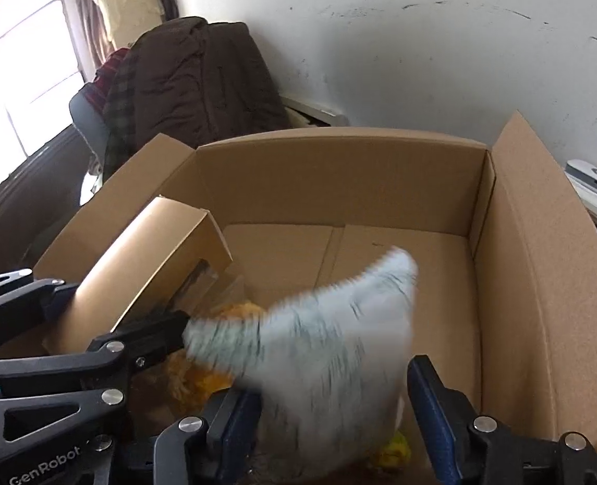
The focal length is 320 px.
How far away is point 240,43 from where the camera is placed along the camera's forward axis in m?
0.639

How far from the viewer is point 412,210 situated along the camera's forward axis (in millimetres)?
246

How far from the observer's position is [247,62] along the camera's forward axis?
66.1 cm

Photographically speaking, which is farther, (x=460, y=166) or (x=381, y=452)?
(x=460, y=166)

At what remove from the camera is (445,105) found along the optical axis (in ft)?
1.450

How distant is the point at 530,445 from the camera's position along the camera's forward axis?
5.3cm

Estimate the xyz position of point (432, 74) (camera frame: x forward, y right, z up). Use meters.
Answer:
(0.433, 0.203, 0.276)

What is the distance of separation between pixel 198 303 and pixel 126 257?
4.4cm

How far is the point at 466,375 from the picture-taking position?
16.1 centimetres

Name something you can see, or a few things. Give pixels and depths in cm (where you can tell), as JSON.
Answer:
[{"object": "cardboard box", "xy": [553, 285], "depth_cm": 9.1}, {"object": "blurred white packet", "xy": [340, 353]}]

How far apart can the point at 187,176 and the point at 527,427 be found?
0.906ft

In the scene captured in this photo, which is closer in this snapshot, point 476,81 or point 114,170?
point 476,81

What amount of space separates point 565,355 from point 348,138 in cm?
19.3

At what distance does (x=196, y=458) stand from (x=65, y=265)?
156mm

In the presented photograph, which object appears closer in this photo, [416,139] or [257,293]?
[416,139]

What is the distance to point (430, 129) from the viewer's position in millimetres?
500

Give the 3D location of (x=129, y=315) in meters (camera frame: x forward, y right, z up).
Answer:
(0.120, -0.072, -0.029)

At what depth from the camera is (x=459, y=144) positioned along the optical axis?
0.196 meters
